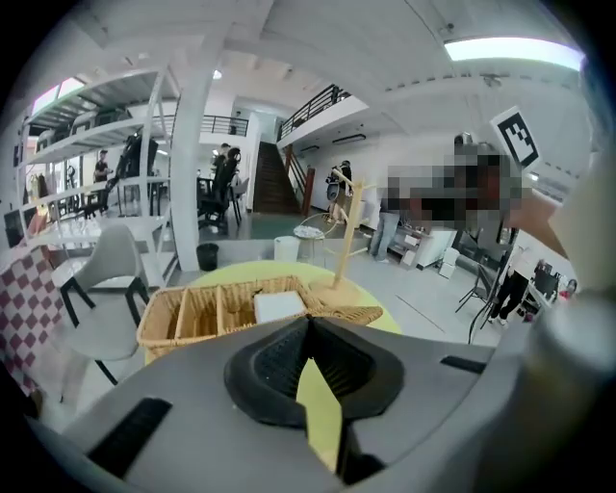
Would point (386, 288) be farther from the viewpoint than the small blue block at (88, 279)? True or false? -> not in frame
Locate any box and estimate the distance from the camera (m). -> (192, 314), 0.23 m
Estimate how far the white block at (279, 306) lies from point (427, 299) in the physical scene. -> ~2.27 m
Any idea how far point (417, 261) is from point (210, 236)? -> ~3.57 m
